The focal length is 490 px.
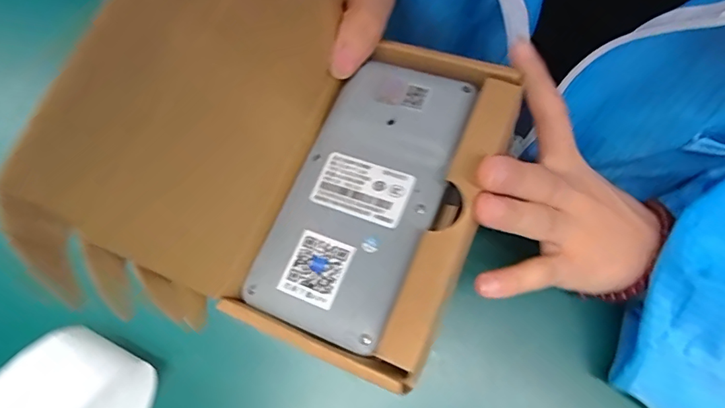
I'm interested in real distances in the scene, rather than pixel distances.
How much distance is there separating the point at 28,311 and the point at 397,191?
68.2 cm

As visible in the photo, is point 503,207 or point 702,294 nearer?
point 503,207

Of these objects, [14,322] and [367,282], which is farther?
[14,322]

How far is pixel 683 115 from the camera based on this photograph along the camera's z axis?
0.723 ft

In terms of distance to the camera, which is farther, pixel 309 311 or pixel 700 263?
pixel 700 263

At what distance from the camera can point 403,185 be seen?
200mm

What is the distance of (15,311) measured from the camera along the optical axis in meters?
0.658

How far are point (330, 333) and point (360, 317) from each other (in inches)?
0.51

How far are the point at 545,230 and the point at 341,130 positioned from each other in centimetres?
9.6

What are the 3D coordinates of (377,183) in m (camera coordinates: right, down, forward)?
(0.006, -0.008, 0.202)

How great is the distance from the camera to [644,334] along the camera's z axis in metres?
0.242

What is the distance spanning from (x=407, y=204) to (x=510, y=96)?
6.1cm

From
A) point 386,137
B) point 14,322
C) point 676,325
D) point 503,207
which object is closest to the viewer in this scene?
point 503,207

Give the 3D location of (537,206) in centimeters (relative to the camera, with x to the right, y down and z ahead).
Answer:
(7.2, 0.1, 19.9)

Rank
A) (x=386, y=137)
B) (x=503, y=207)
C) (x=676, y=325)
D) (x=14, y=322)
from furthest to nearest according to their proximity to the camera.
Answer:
(x=14, y=322), (x=676, y=325), (x=386, y=137), (x=503, y=207)

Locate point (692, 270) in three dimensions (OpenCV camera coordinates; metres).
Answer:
(0.153, 0.031, 0.225)

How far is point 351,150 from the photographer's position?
0.210 meters

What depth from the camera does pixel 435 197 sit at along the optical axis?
0.197 meters

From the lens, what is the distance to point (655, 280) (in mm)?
235

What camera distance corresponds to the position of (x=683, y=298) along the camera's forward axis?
0.747ft

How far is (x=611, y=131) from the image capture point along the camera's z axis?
0.252 metres

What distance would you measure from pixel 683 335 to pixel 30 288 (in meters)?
0.748

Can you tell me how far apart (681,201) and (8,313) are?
0.770 metres
